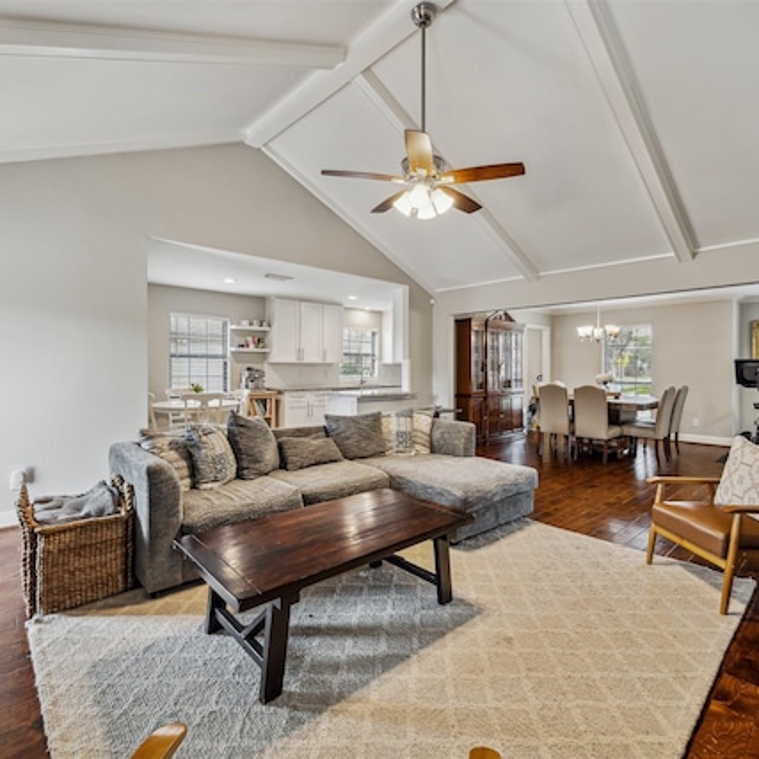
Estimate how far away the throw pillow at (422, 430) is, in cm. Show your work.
Opposite edges: (424, 411), (424, 454)
Physical size: about 39.7 cm
Size in the image = 454 - 411 = 43 px
Focal length: about 460 px
Depth = focal length * physical size / size in the image = 460 * 39.7 / 43 = 424.7 cm
